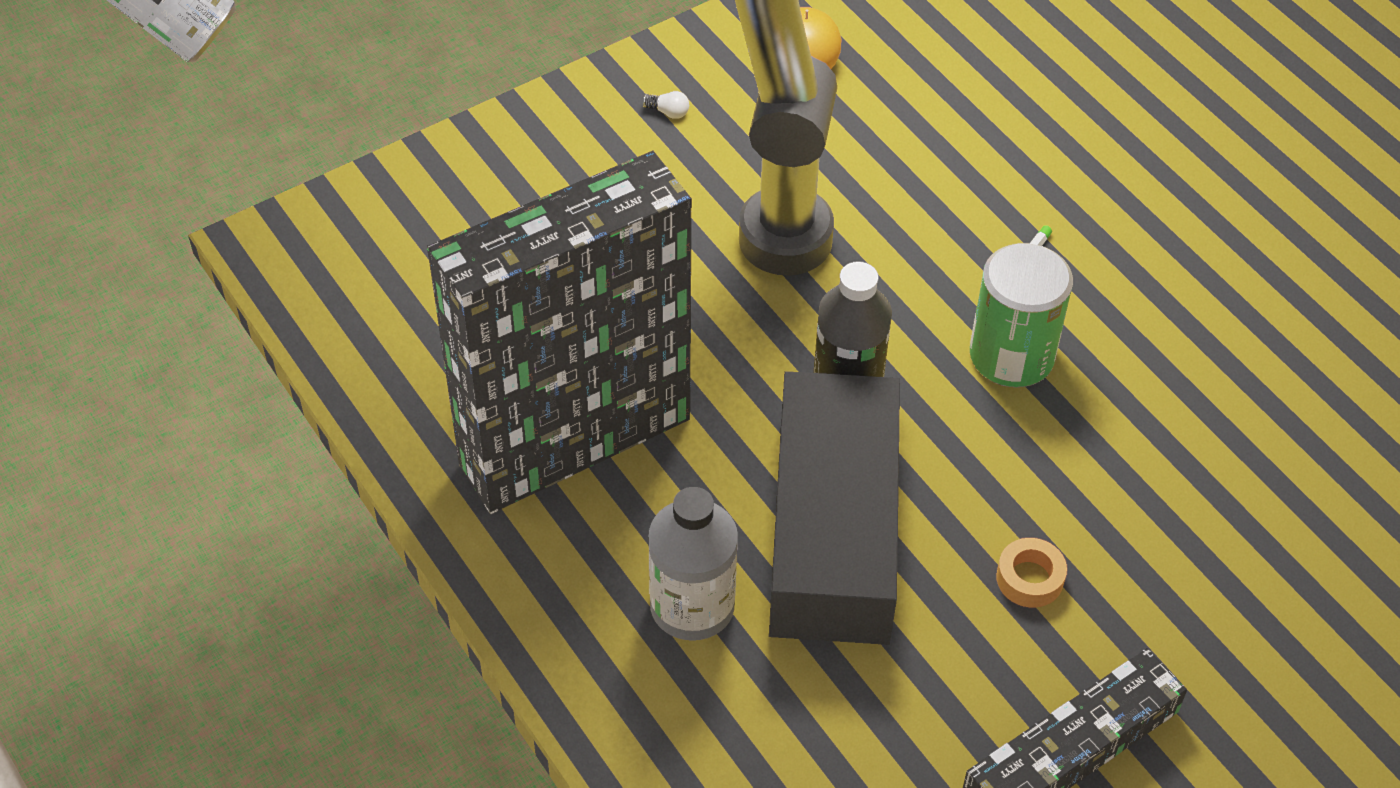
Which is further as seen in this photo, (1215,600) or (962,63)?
(962,63)

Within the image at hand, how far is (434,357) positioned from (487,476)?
0.594 feet

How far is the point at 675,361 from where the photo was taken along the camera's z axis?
167.6 centimetres

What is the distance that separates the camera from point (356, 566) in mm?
2598

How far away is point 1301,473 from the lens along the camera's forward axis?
1724mm

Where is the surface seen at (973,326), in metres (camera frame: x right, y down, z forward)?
(0.234, -0.058, 1.772)

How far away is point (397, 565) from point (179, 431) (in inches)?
14.47

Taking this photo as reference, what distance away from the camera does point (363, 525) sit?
2.635m

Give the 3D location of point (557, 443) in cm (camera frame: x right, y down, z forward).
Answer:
(-11.5, 4.0, 167.0)

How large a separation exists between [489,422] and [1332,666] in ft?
2.239

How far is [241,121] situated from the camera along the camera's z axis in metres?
3.064

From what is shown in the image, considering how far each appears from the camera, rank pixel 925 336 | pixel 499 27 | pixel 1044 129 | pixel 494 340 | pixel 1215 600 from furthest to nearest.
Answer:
pixel 499 27
pixel 1044 129
pixel 925 336
pixel 1215 600
pixel 494 340

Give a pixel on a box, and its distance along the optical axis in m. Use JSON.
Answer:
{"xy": [567, 328], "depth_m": 1.565}

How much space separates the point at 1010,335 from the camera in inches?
67.63

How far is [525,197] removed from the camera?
190.4cm

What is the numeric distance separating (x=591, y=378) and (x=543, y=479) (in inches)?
4.51

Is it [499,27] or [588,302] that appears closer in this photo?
[588,302]

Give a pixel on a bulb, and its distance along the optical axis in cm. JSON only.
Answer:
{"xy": [668, 104], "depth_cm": 194.8}

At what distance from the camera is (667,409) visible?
1.721 m
